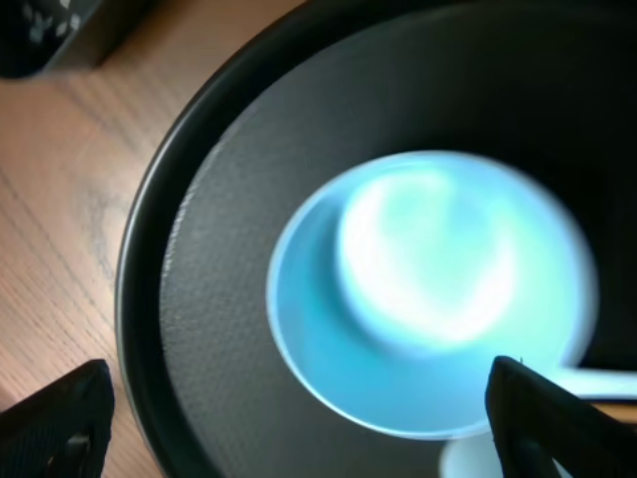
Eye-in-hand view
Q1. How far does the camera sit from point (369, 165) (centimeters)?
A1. 19.8cm

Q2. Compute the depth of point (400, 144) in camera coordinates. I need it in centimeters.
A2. 20.0cm

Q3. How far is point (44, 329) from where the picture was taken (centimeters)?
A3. 25.2cm

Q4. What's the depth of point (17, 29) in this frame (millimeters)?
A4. 205mm

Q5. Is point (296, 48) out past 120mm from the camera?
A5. yes

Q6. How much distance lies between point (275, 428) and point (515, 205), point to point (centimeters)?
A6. 17.6cm

